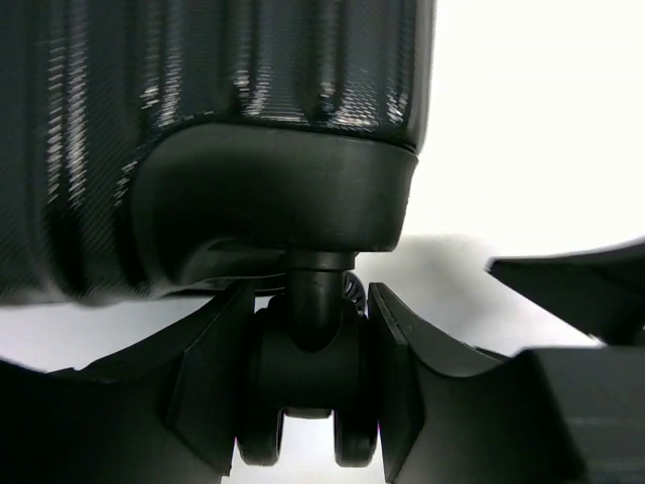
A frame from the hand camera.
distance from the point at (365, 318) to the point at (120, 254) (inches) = 3
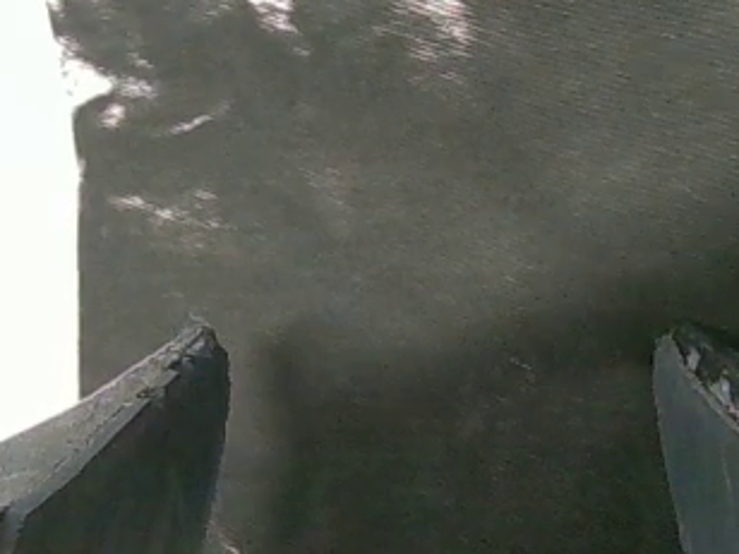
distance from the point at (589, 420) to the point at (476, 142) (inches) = 2
